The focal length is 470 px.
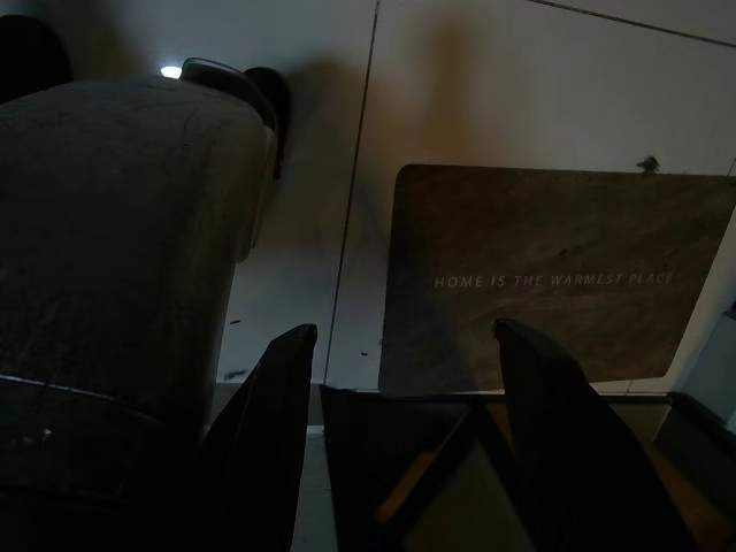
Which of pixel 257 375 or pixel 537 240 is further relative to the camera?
pixel 537 240

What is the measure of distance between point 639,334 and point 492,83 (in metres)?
0.479

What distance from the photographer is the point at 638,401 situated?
2.641 ft

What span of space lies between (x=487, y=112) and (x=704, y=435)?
660mm

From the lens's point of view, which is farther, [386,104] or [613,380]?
[613,380]

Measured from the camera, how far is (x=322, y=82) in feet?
1.790

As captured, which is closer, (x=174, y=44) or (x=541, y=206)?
(x=174, y=44)

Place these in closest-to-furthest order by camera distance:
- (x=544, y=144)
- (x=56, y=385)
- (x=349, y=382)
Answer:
(x=56, y=385) < (x=544, y=144) < (x=349, y=382)

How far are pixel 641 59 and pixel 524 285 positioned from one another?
0.329m

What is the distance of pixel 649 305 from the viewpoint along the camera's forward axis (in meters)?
0.739

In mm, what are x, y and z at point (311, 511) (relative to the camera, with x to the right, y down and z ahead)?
(-67, 272, 519)

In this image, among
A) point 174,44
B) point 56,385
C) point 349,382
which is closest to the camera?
point 56,385

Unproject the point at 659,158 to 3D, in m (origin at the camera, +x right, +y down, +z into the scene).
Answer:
(0.403, -0.154, 0.647)

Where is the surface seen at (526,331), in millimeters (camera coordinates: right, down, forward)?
(34, 14, 101)

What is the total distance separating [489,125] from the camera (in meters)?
0.595

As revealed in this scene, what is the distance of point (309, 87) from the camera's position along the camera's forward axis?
546mm

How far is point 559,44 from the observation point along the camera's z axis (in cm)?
56.8

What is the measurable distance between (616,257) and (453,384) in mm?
315

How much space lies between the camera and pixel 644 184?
0.659 metres

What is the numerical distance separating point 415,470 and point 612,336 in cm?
39.0

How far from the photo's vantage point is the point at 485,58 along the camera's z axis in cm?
56.1

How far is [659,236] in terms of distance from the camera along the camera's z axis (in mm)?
695

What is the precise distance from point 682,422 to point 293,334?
3.072 feet
